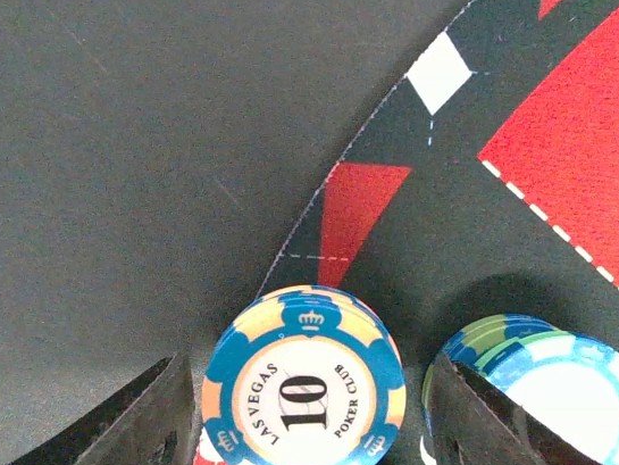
Can you estimate how far the spot at pixel (569, 338) is from the spot at pixel (182, 348)? Give it in inches. Roughly is fine. Reply in plain English.

Just about 3 in.

What is the true 3D distance from the spot at pixel (418, 47) to the spot at pixel (335, 300)? Give it in inches. Roughly is fine. Reply in plain English.

~2 in

Work out which of the spot at pixel (427, 424) and the spot at pixel (335, 300) is closer to the camera. Reply in plain English.

The spot at pixel (335, 300), by the look of it.

